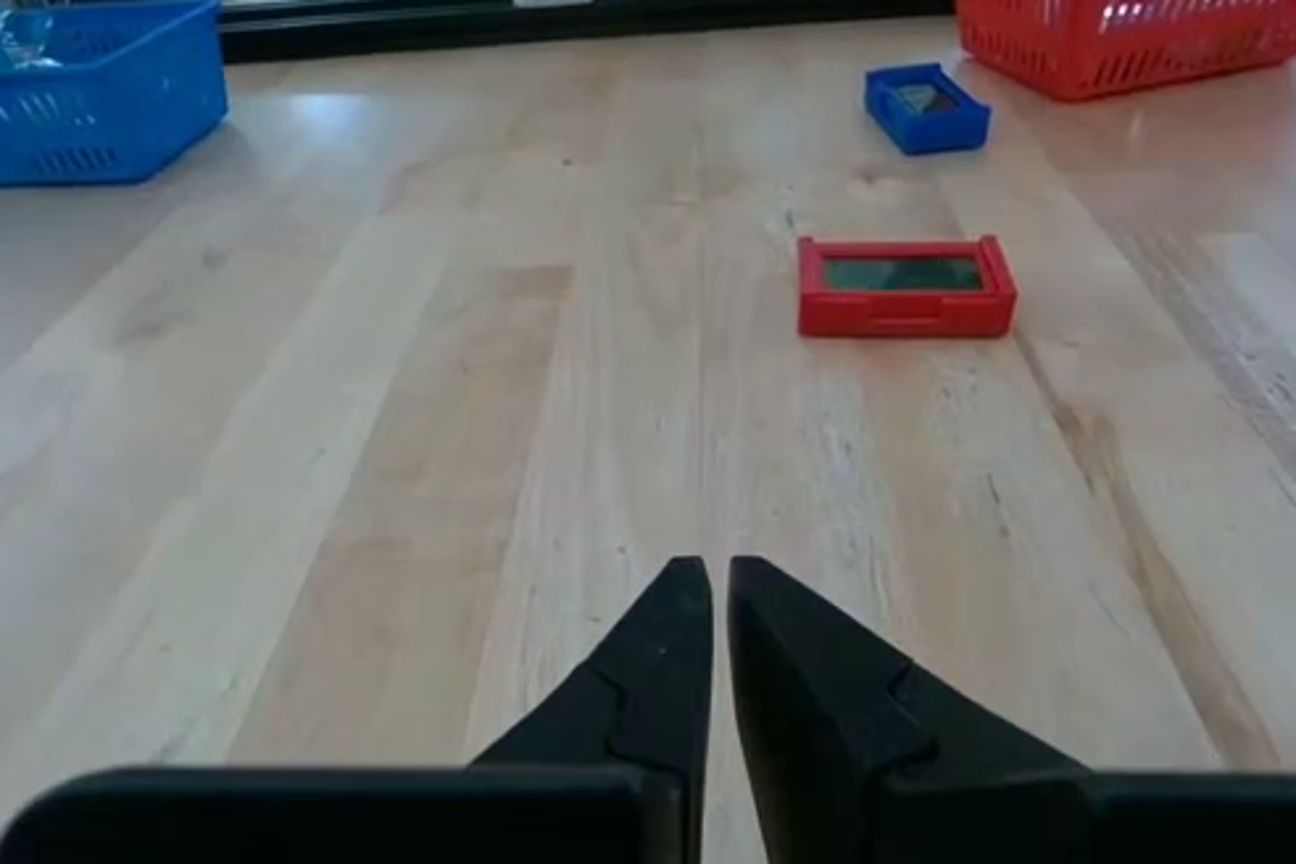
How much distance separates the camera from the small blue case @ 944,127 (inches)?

13.7 in.

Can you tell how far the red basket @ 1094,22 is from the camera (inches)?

13.9 in.

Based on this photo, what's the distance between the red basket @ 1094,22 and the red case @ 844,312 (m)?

0.211 m.

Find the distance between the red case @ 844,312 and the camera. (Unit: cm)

25.5 cm.

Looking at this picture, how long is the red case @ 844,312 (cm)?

6.1 cm.

